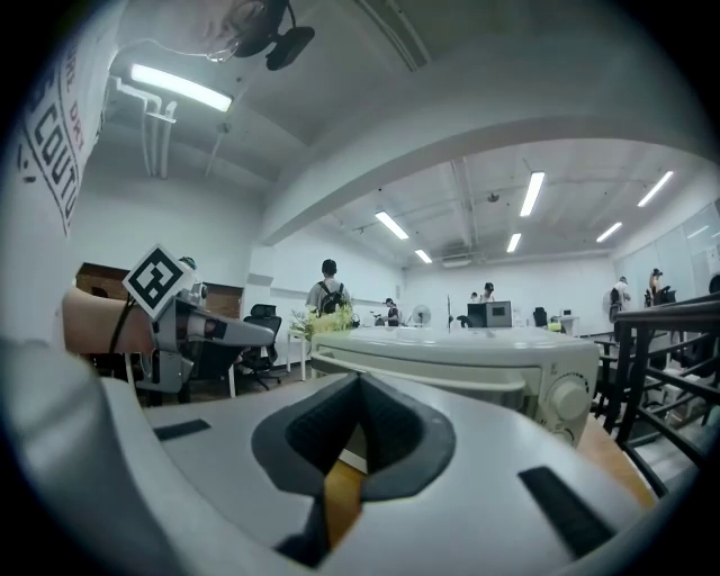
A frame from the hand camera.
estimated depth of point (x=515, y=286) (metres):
3.763
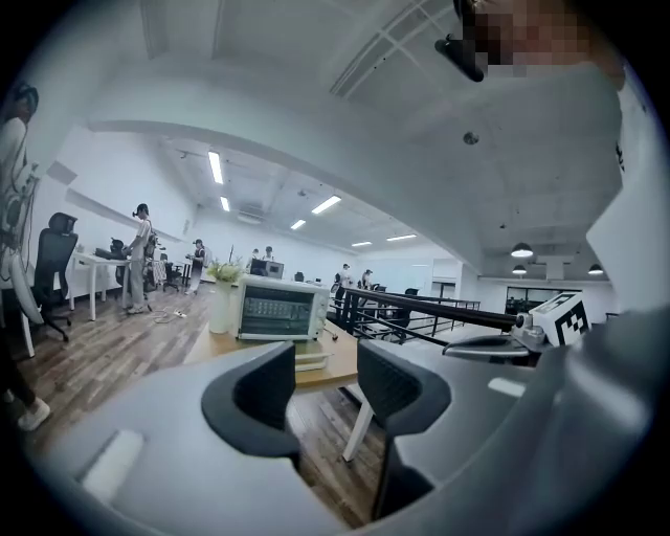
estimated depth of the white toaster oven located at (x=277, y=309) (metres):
0.639
